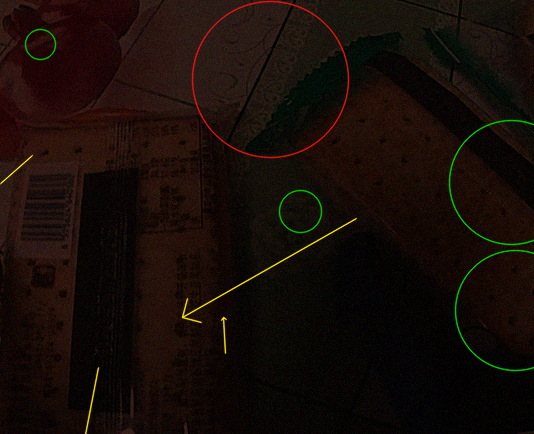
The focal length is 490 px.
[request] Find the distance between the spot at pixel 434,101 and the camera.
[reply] approx. 12.3cm
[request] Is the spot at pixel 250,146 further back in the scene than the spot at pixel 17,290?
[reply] yes
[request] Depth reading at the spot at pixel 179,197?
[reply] approx. 11.5cm
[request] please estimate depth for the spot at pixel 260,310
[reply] approx. 12.5cm
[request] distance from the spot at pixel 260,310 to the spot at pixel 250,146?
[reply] approx. 4.7cm
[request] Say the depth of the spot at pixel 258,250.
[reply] approx. 13.1cm
